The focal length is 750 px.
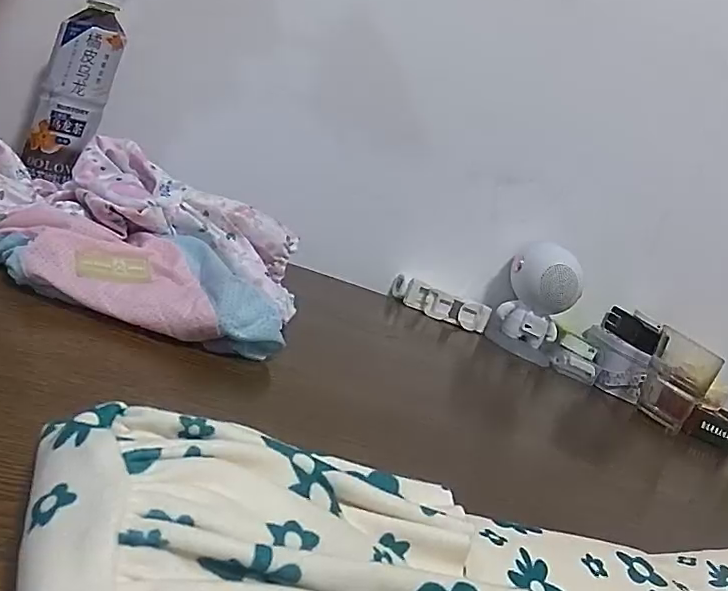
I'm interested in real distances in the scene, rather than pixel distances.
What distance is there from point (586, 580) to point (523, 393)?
35.7 cm

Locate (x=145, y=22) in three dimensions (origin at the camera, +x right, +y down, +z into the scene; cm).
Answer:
(-19.8, -27.9, 68.2)

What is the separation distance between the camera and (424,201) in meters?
0.81

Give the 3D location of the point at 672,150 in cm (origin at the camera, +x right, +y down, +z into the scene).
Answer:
(39.1, -20.0, 88.0)

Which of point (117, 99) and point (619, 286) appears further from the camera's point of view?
point (619, 286)

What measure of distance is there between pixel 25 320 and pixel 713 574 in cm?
38.1

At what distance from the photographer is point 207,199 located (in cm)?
50.9

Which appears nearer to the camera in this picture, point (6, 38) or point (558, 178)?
point (6, 38)

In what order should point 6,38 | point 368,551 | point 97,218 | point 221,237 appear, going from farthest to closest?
point 6,38
point 221,237
point 97,218
point 368,551

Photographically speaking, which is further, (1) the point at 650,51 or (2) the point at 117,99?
(1) the point at 650,51

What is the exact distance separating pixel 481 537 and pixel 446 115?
0.59m

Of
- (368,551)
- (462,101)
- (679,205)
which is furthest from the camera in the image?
(679,205)

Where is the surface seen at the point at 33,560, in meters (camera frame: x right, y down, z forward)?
(-0.073, 0.057, 0.146)

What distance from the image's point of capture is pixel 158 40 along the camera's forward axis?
2.267 feet

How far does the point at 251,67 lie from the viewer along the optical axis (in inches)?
28.49

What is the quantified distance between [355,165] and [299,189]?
2.55 inches

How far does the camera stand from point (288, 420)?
35.6cm

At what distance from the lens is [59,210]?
1.376 ft

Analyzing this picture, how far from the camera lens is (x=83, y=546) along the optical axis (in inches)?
5.80

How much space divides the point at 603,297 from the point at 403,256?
274 millimetres

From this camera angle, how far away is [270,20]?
0.72 m

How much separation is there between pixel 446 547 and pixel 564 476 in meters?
0.26

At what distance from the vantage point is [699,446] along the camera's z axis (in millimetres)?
830
